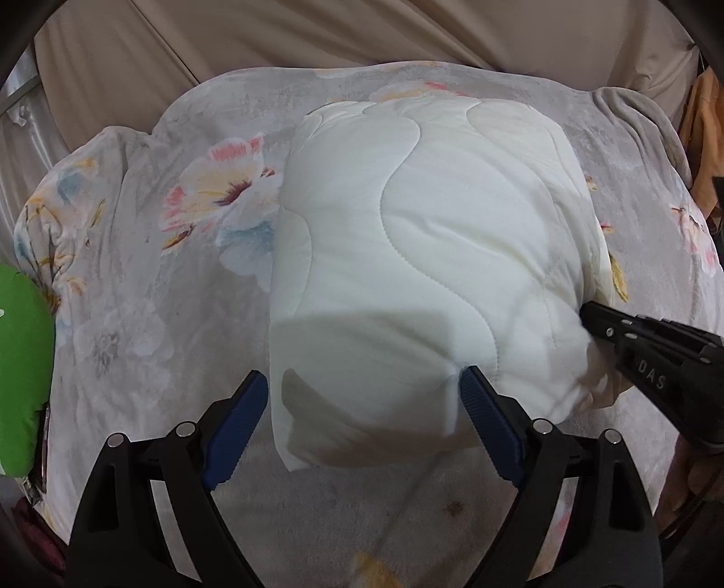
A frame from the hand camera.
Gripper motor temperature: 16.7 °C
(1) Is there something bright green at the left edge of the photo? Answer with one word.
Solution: Yes
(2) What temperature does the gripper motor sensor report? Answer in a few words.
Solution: 16.7 °C
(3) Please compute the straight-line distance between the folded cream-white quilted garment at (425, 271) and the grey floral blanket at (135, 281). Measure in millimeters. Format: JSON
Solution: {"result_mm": 348}
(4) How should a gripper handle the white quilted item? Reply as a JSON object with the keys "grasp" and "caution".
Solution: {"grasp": "pinch a loose edge or fold of the fabric", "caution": "lift slowly so it does not drag the cloth underneath"}
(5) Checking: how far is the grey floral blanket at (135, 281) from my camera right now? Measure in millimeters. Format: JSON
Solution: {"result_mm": 268}
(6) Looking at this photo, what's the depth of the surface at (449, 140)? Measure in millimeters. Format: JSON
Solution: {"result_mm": 136}
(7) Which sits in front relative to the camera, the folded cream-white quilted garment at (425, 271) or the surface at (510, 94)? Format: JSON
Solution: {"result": "folded cream-white quilted garment at (425, 271)"}
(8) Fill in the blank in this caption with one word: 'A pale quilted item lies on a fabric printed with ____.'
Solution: Flowers
